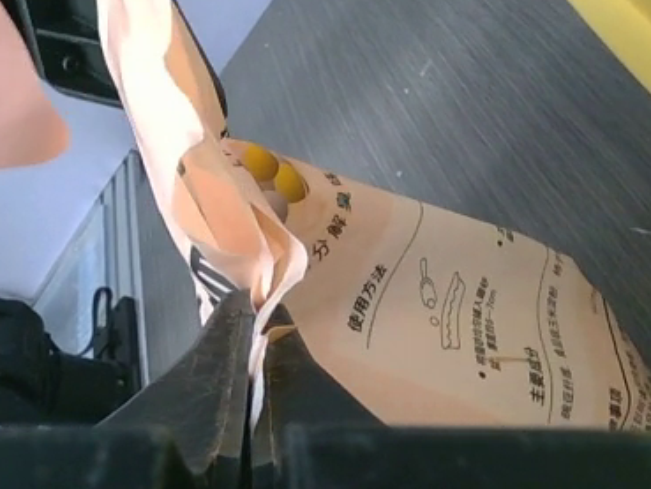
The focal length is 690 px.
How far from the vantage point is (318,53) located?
0.52 meters

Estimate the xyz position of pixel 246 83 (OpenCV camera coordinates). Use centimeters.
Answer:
(-7.0, -14.2, 60.2)

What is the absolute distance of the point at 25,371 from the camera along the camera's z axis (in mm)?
493

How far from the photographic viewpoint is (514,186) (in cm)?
33.5

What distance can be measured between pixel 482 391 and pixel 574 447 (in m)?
0.13

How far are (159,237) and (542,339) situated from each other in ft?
1.65

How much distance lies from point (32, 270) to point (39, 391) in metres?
0.40

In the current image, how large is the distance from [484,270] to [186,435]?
0.13 meters

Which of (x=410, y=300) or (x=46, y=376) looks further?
(x=46, y=376)

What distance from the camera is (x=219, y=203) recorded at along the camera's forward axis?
0.426 ft

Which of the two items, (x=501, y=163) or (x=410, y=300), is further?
(x=501, y=163)

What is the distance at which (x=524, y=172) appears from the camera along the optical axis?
332mm

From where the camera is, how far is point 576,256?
0.974 ft

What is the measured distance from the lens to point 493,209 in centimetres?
34.0

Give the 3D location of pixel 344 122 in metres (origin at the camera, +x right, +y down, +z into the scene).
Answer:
(0.012, -0.081, 0.463)

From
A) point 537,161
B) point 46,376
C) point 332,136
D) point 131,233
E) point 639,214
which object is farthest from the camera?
point 131,233

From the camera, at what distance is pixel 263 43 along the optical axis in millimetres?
600

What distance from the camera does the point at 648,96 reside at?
0.29 m

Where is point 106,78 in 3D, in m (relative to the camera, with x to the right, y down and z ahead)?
(-0.084, -0.064, 0.258)

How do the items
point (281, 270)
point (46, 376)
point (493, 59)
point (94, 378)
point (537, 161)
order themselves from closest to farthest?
1. point (281, 270)
2. point (537, 161)
3. point (493, 59)
4. point (46, 376)
5. point (94, 378)

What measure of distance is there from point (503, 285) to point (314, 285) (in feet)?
0.20

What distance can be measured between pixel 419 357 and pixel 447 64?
277 mm

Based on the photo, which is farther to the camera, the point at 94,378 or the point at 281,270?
the point at 94,378
